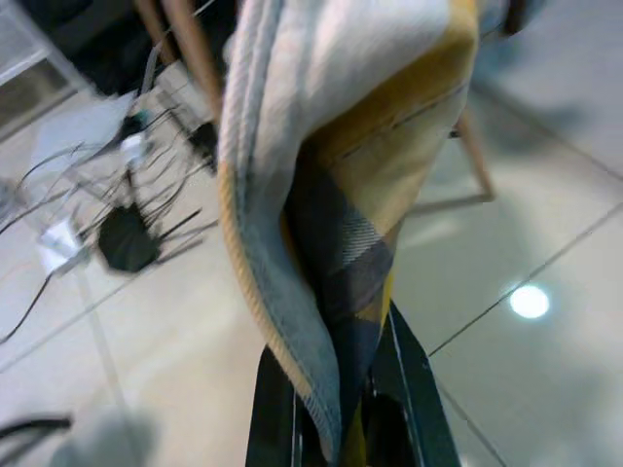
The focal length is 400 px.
Quick one: depth of the point at (412, 97)? The camera's distance to the point at (412, 97) comes out to 6.4 centimetres.
dist the point at (363, 207) to the point at (169, 194)? The direct distance between the point at (363, 207) and the point at (169, 194) works out to 104.0 centimetres.
The point at (291, 397) or the point at (169, 194), which one's closer? The point at (169, 194) and the point at (291, 397) differ in depth, and the closer of them is the point at (291, 397).
how far is the point at (338, 399) from the point at (412, 97) in real life Taking depth into account, the point at (412, 97) and the point at (338, 399) are 5.1 centimetres apart.
Straight-line distance, the point at (337, 407) to the point at (291, 397)? Taking depth into account, the point at (337, 407) and the point at (291, 397) are 0.8 centimetres apart.
